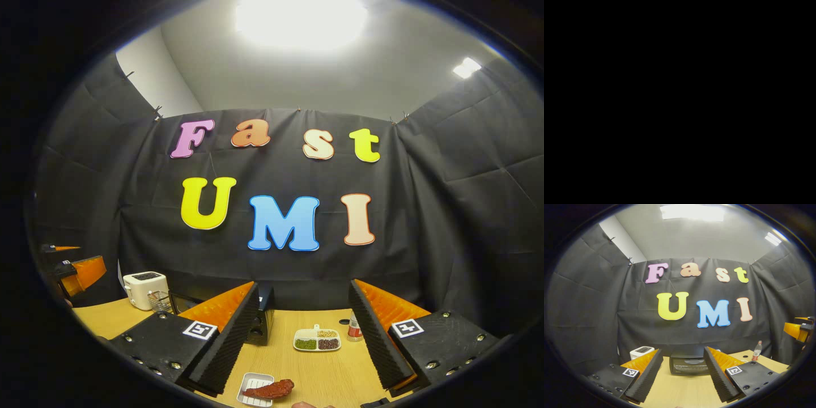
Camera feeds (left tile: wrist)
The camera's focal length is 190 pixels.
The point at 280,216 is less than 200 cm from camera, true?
yes
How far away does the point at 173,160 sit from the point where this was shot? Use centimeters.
The point at 173,160 sits about 98.6 cm away.
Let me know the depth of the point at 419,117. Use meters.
The point at 419,117 sits about 0.701 m away.
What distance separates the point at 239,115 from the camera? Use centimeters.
It's 103.1 cm away.
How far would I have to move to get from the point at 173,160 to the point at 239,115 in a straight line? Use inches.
Roughly 20.6 in in a straight line.
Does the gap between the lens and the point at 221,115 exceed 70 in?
no
